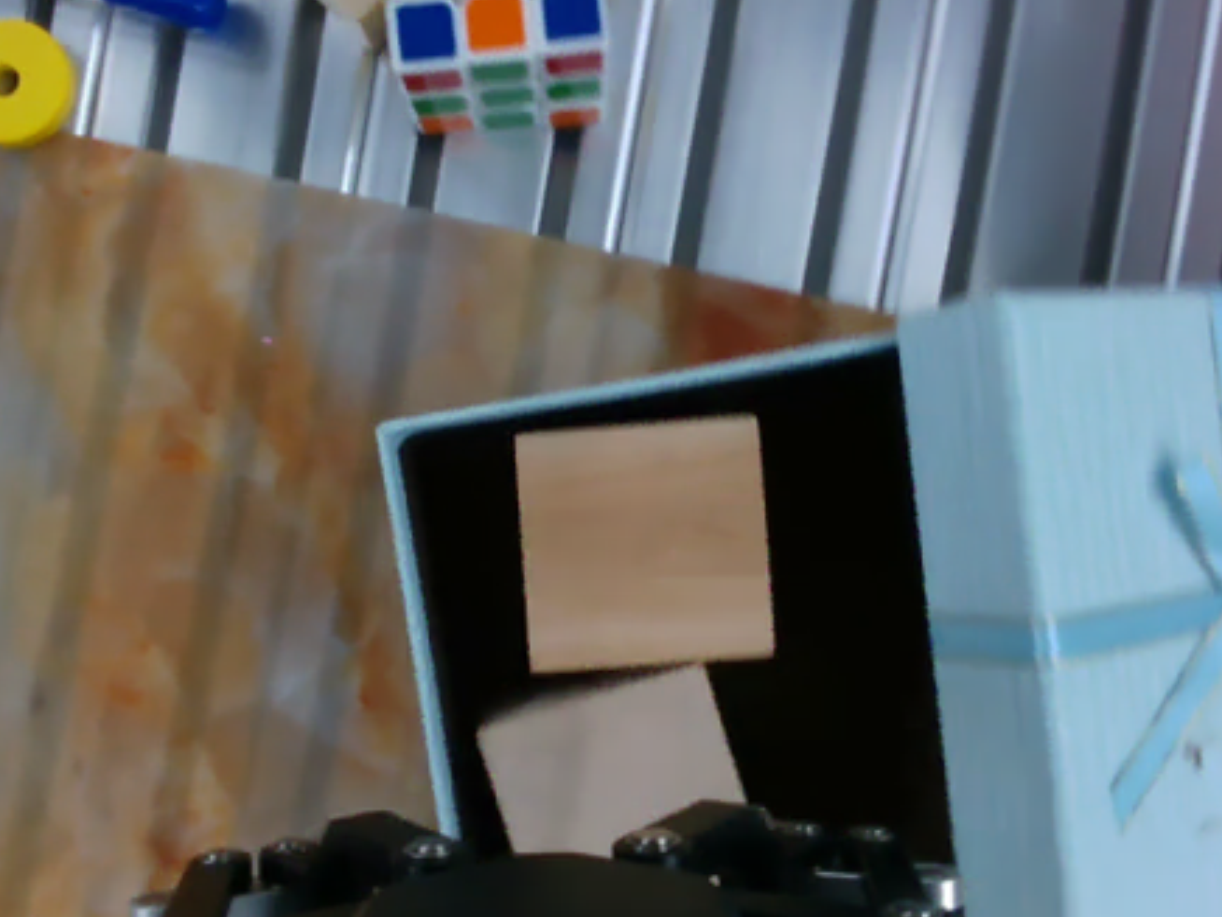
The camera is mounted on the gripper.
Compute the depth of the gift box seen at (1172, 570) in camera coordinates. Report lengths in centimetres. Format: JSON
Answer:
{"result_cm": 29.0}
The block seen at (637, 494) — how wide is it in reality? Report lengths in centimetres. Format: JSON
Answer:
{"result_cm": 5.9}
